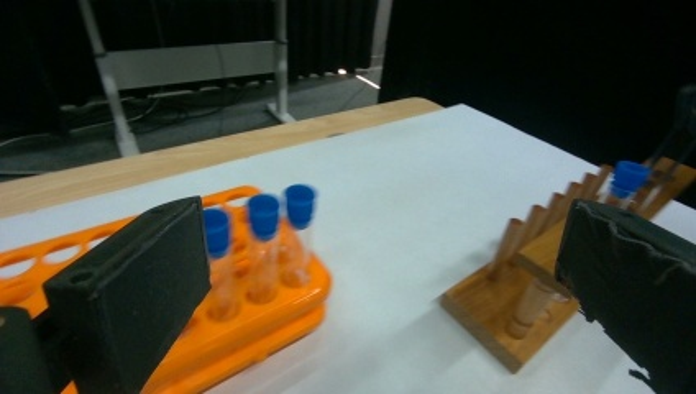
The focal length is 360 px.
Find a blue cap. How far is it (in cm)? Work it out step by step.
Pixel: (261, 206)
Edge pixels: (263, 194), (263, 240)
Span in the image = 240 - 194 = 46 px
Physical span ≈ 2.2 cm
Depth = focal length × physical span / span in the image = 360 × 2.2 / 46 = 17.2 cm
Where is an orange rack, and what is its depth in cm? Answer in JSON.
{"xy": [219, 347], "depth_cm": 18.6}
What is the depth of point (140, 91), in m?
1.904
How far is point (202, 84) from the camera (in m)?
2.102
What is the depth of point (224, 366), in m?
0.198
